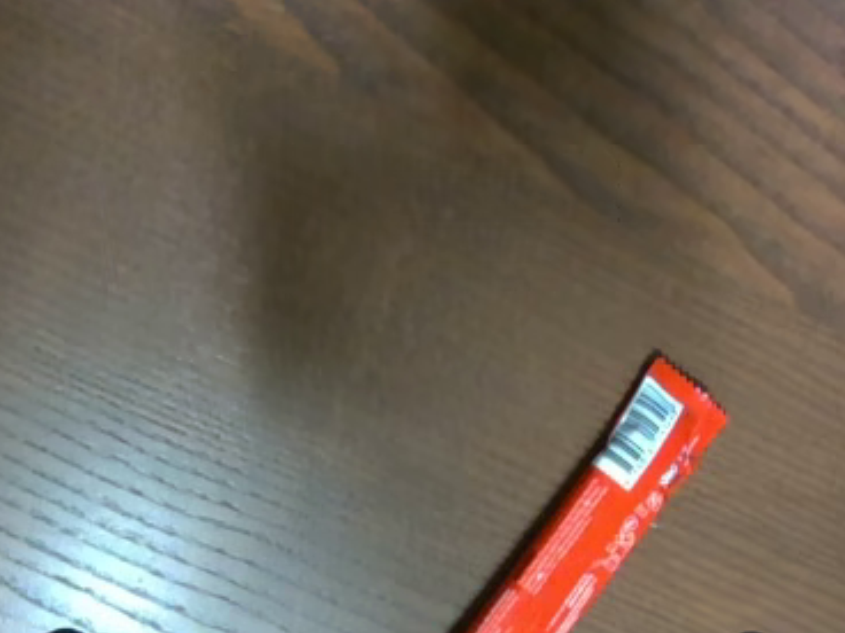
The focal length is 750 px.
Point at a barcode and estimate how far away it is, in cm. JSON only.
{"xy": [648, 423], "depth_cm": 23.0}
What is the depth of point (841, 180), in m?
0.238
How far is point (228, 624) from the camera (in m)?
0.226
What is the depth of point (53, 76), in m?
0.201
